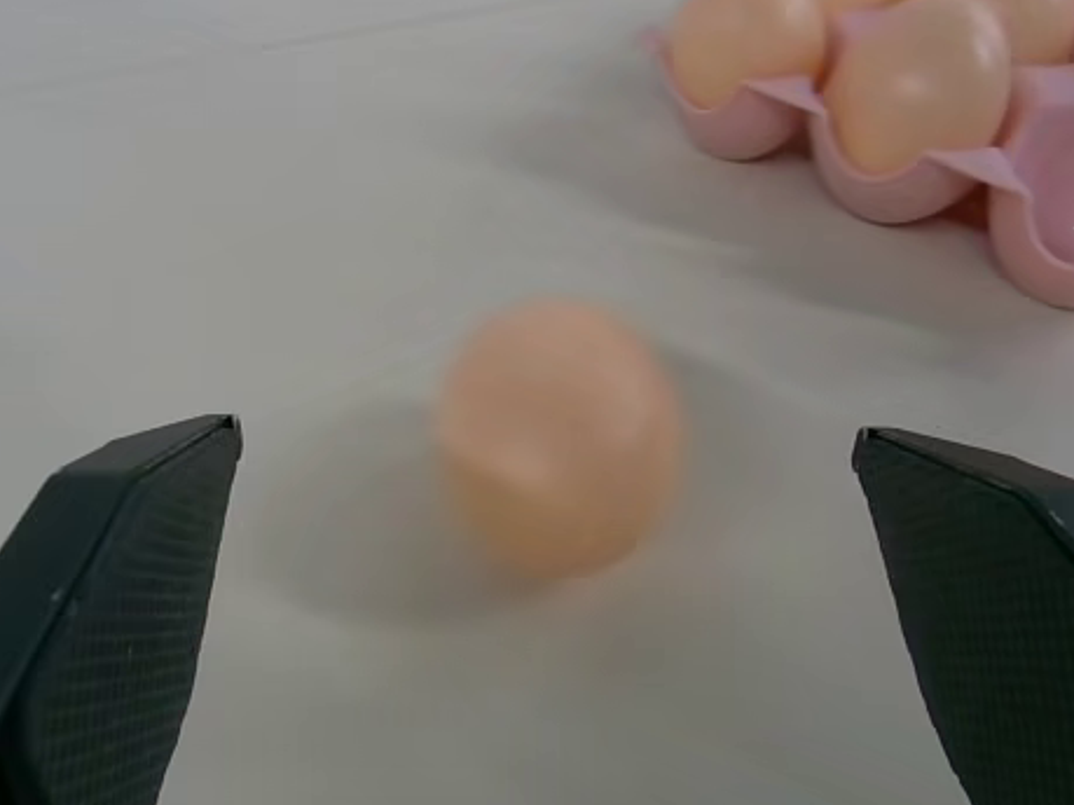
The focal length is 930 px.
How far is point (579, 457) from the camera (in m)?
0.13
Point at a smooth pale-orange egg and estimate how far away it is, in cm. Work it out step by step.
Position in the image: (749, 22)
Endpoints: (667, 54), (816, 6)
Apparent size = √((816 − 667)² + (54 − 6)²) = 157 px
True size ≈ 3.4 cm
Distance = focal length × true size / apparent size = 930 × 3.4 / 157 = 20.1 cm
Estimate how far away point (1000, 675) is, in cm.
7.4
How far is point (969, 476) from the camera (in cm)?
8.1
